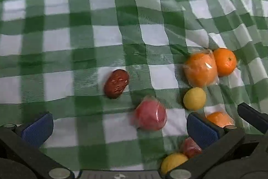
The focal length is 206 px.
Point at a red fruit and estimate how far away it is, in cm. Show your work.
Location: (150, 114)
Endpoints: (140, 128), (161, 103)
Apparent size = sqrt((161 - 140)**2 + (128 - 103)**2) = 33 px
Physical size ~ 3.3 cm
Distance from the camera = focal length * physical size / apparent size = 206 * 3.3 / 33 = 20.6 cm
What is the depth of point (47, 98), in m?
0.205
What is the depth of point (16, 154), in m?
0.067
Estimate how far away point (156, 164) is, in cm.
18.5
